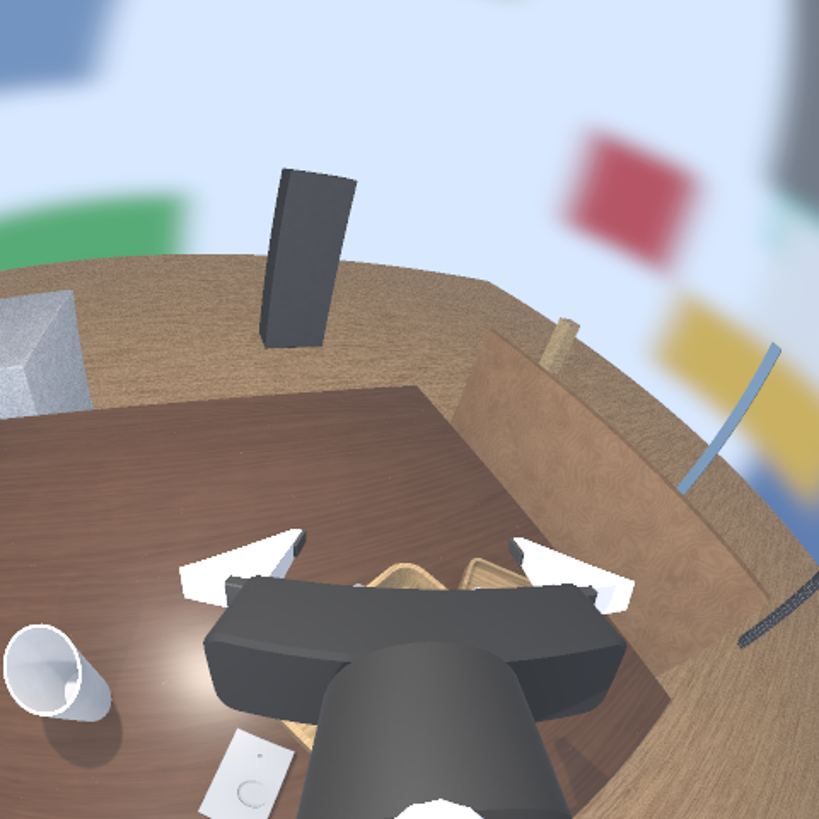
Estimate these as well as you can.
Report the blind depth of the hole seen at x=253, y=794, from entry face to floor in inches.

About 0.2 inches

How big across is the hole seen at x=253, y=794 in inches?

About 1.1 inches

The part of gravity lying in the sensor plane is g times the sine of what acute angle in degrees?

About 57°

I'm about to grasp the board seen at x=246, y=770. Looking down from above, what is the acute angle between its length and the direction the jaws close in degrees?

About 78°

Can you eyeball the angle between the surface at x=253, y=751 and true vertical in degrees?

About 87°

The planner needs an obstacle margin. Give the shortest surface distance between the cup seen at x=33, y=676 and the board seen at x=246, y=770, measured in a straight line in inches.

About 4.7 inches

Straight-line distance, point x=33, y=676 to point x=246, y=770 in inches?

About 8.3 inches

